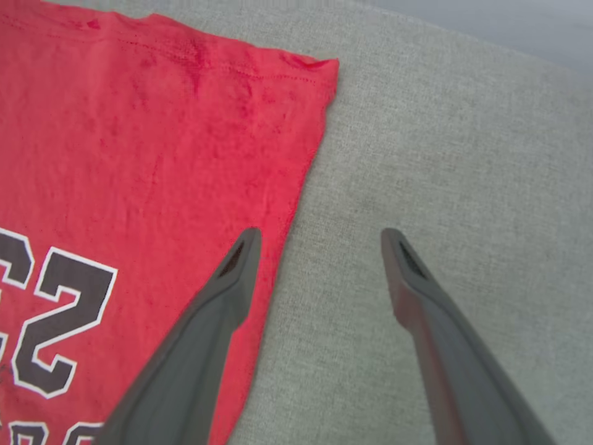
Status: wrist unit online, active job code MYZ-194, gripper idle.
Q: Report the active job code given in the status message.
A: The active job code is MYZ-194.
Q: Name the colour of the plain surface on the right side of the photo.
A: Greyish green
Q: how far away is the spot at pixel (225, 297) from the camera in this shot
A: Its depth is about 0.078 metres.
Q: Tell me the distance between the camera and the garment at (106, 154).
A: It's roughly 0.180 metres from the lens.
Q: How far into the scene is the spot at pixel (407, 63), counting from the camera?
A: About 0.184 metres.
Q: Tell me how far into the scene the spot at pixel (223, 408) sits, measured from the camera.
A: About 0.162 metres from the camera.
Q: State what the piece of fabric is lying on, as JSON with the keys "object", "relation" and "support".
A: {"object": "red fabric", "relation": "on", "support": "grey-green surface"}
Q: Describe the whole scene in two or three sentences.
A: A piece of red fabric with dark, white-outlined characters printed on it lies on the left side of a plain grey-green surface. Two dark gripper fingers reach in from the bottom of the view, with a gap between them. The rest of the surface looks empty.
